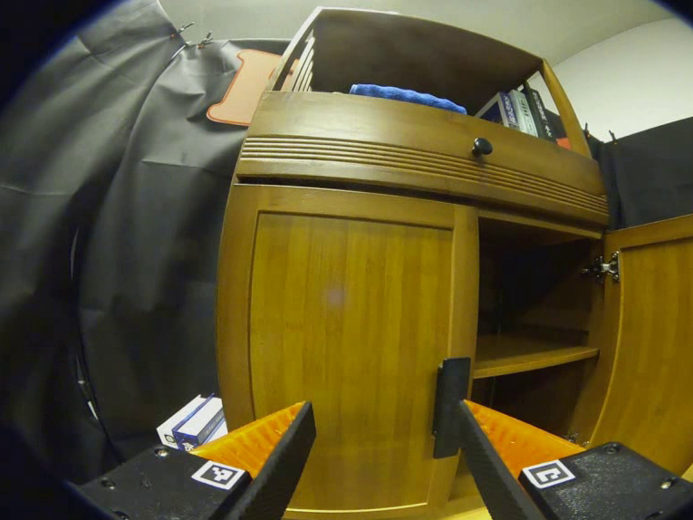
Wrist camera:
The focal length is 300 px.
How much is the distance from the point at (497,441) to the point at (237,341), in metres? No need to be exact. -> 0.24 m
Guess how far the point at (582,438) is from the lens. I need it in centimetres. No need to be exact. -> 28 cm
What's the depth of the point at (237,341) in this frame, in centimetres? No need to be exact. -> 26 cm
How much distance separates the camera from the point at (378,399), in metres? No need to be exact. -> 0.27 m
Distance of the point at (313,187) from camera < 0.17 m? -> no
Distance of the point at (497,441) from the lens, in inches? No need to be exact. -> 3 in
